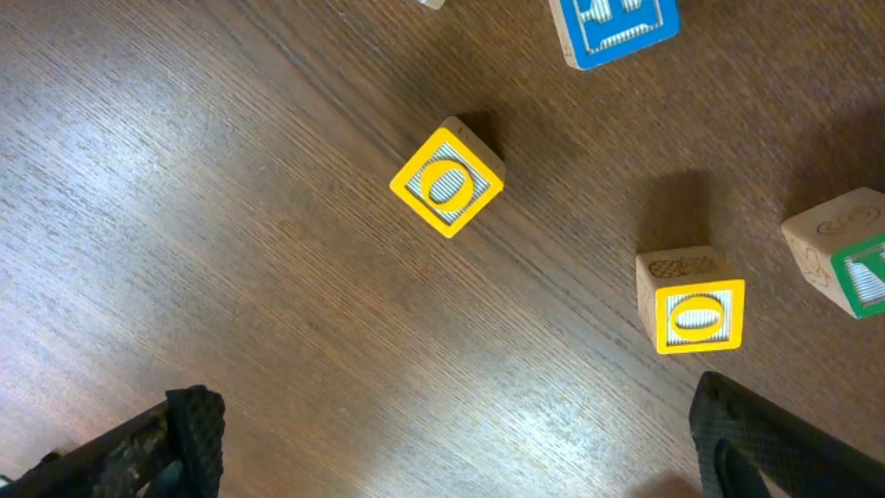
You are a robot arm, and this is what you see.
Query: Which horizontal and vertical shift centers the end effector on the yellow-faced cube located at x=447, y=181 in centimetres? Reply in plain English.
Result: 0.2 cm to the right and 2.4 cm up to line up with the yellow-faced cube located at x=447, y=181.
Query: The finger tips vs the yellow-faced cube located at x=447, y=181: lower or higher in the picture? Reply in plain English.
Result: The finger tips are lower in the picture.
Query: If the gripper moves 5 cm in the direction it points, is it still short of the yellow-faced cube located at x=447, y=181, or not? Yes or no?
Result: Yes
